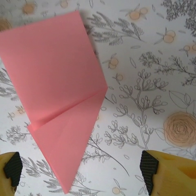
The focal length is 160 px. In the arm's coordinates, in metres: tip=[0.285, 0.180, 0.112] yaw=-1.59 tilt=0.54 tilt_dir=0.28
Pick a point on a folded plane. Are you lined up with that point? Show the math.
Folded plane: at (50, 89)
Going straight down, the gripper lands at: (95, 133)
Offset right in the image ≈ -0.048 m
Offset up in the image ≈ 0.051 m
Image right, in the arm's axes = (cos(yaw), sin(yaw)) = (cos(-1.59), sin(-1.59)) = (-0.019, -1.000)
Image up, in the arm's axes = (-sin(yaw), cos(yaw)) = (1.000, -0.019)
Move = offset right × image right + offset up × image up = -0.048 × (-0.019, -1.000) + 0.051 × (1.000, -0.019) = (0.052, 0.047) m
New position = tip + move = (0.285, 0.180) + (0.052, 0.047) = (0.337, 0.227) m
Distance to move = √(0.052² + 0.047²) = 0.070 m
Lined up (within 0.02 m)? 0.070 ≥ 0.02, so no
